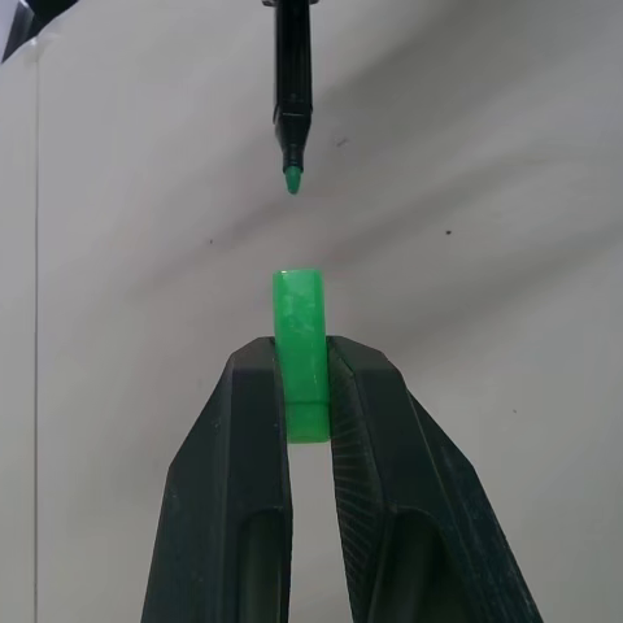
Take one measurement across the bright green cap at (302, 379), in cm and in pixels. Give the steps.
True size ≈ 3.2 cm
Endpoints: (296, 271), (306, 443)
Size in pixels = √((306 − 296)² + (443 − 271)²) = 172 px
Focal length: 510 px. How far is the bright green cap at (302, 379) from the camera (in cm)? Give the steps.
Distance from the camera = focal length × true size / size in pixels = 510 × 3.2 / 172 = 9.5 cm
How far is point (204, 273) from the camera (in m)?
0.247
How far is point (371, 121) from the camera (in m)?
0.233
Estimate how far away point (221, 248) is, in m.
0.248
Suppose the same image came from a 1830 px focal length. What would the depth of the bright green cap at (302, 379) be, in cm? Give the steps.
Distance from the camera = focal length × true size / size in pixels = 1830 × 3.2 / 172 = 34.0 cm
